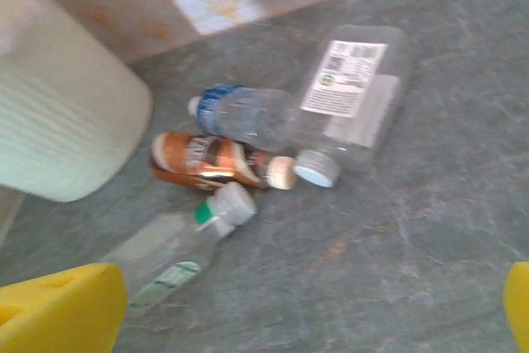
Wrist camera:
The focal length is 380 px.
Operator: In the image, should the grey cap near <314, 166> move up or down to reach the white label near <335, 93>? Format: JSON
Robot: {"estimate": "up"}
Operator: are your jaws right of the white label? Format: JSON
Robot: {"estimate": false}
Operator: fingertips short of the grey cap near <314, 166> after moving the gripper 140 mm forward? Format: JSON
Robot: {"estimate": true}
